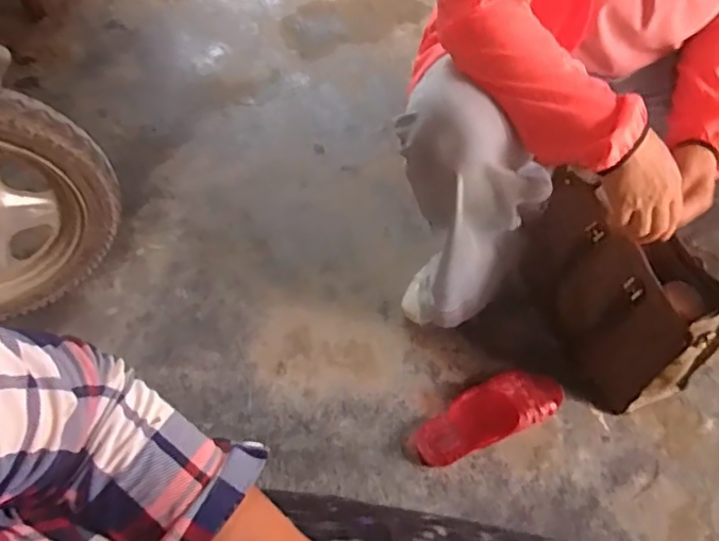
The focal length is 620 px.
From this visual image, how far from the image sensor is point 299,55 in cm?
138.9

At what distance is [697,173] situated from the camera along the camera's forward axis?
708mm

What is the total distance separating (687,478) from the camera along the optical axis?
0.885 metres

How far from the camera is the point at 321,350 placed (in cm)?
95.1

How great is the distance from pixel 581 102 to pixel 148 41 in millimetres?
1074

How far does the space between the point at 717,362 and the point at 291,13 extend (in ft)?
3.799

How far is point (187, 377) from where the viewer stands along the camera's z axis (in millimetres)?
927

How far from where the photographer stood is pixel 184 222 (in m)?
1.127

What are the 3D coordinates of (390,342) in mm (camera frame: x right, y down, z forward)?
(49, 112, 971)

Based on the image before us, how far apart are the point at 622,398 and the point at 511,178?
0.423 m

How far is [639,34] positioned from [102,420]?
2.351 feet

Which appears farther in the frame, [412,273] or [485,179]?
[412,273]

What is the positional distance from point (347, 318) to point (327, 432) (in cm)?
17.9

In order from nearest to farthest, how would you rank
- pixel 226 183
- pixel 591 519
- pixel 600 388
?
pixel 591 519 < pixel 600 388 < pixel 226 183

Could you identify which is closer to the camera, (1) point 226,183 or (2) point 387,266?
(2) point 387,266

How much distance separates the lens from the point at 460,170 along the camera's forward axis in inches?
26.58

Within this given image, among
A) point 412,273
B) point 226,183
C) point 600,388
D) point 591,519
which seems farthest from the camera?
point 226,183

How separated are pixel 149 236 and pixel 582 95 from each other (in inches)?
29.27

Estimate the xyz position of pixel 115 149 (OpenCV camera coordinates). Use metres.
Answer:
(-0.480, -0.238, 1.224)

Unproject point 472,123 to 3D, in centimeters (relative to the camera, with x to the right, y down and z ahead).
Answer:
(12.0, -15.6, 65.9)

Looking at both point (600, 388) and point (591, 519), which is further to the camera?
point (600, 388)

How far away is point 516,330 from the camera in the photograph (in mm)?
1034

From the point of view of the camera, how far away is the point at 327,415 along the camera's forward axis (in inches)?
35.55
